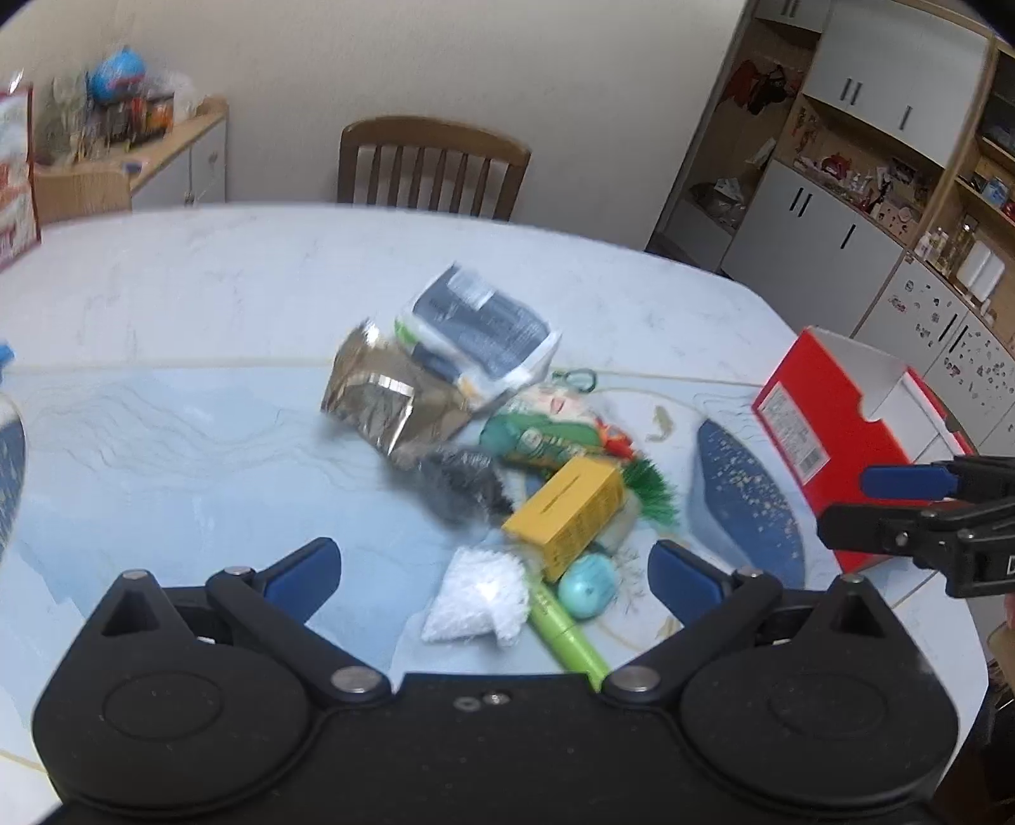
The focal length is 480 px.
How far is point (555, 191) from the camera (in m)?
1.236
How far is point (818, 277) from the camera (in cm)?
189.6
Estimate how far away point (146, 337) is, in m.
0.307
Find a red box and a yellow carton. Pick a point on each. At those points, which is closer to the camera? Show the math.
Red box: at (840, 408), depth ≈ 33.8 cm
Yellow carton: at (583, 497), depth ≈ 25.3 cm
Depths: 25.3 < 33.8
Answer: yellow carton
